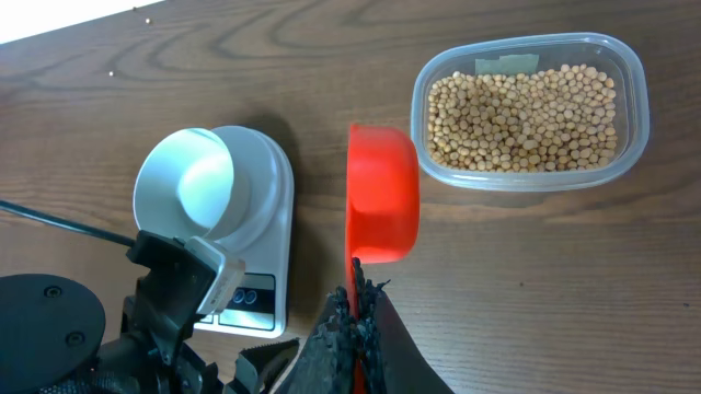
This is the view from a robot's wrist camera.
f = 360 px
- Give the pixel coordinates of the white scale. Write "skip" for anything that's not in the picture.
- [268, 236]
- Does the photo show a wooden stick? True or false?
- False.
